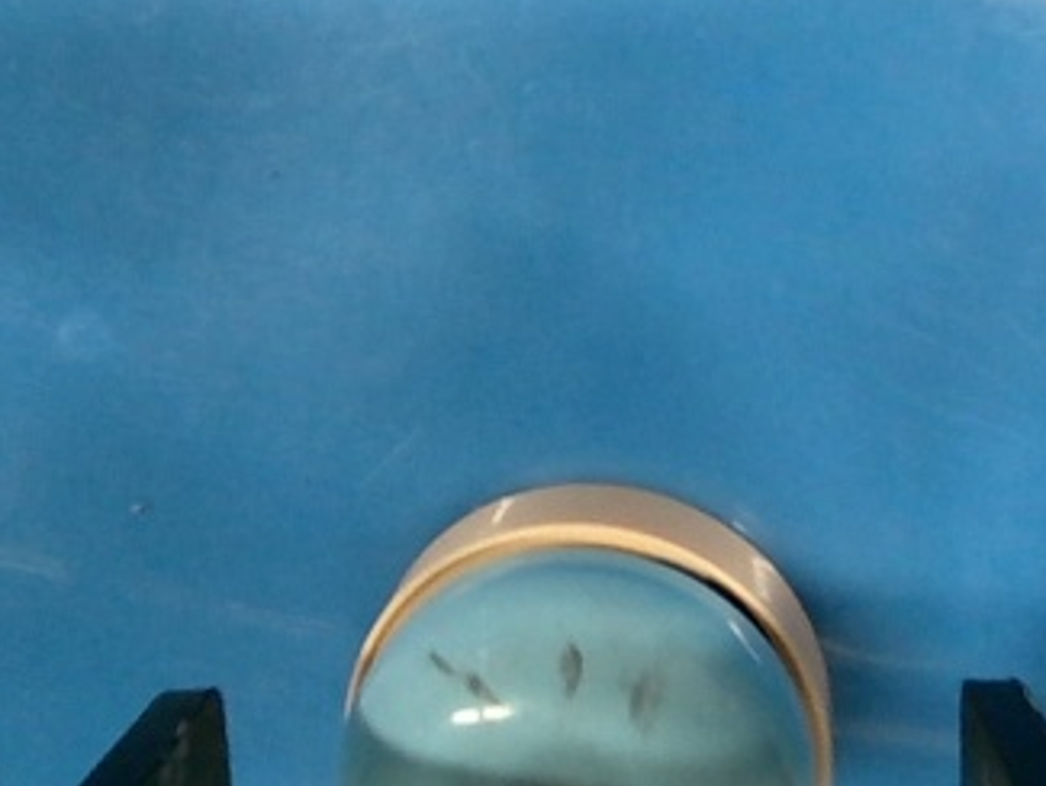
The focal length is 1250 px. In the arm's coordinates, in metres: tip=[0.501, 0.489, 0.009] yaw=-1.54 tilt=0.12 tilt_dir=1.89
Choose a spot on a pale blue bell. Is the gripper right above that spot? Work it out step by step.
Pale blue bell: at (584, 748)
Spot straight below the gripper: (595, 706)
Gap right in the picture ≈ 0.003 m
Gap up in the picture ≈ 0.008 m, ignoring height (the point only appears below the landing spot because of the viewpoint)
Picture right, in the arm's axes = (cos(yaw), sin(yaw)) = (cos(-1.54), sin(-1.54)) = (0.031, -1.000)
Picture up, in the arm's axes = (-sin(yaw), cos(yaw)) = (1.000, 0.031)
Move = gap right · picture right + gap up · picture up = 0.003 · (0.031, -1.000) + 0.008 · (1.000, 0.031) = (0.008, -0.003) m
Target = tip + move = (0.501, 0.489) + (0.008, -0.003) = (0.509, 0.486) m
Length of the move = √(0.008² + (-0.003)²) = 0.009 m
Lined up (within 0.02 m)? 0.009 < 0.02, so yes
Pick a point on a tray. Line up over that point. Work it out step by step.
Tray: at (606, 120)
Spot straight below the gripper: (595, 706)
Gap right in the picture ≈ 0.002 m
Gap up in the picture ≈ 0.076 m
Picture right, in the arm's axes = (cos(yaw), sin(yaw)) = (cos(-1.54), sin(-1.54)) = (0.031, -1.000)
Picture up, in the arm's axes = (-sin(yaw), cos(yaw)) = (1.000, 0.031)
Move = gap right · picture right + gap up · picture up = 0.002 · (0.031, -1.000) + 0.076 · (1.000, 0.031) = (0.076, 0.000) m
Target = tip + move = (0.501, 0.489) + (0.076, 0.000) = (0.577, 0.489) m
Length of the move = √(0.076² + 0.000²) = 0.076 m
Already lined up (within 0.02 m)? 0.076 ≥ 0.02, so no
